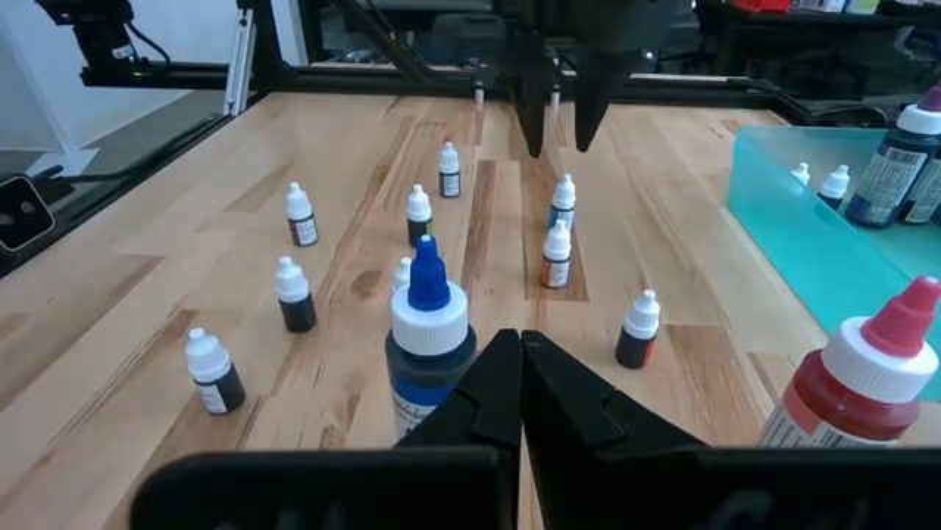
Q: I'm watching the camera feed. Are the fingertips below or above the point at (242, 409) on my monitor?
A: The fingertips appear above the point at (242, 409) in the image.
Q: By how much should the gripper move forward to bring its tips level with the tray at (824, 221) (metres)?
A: I'd say 0.193 metres.
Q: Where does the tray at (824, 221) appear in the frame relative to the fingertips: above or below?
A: In the frame, the tray at (824, 221) is above the fingertips.
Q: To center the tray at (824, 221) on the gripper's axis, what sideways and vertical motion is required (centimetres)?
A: Move 20.5 centimetres right and 2.2 centimetres down.
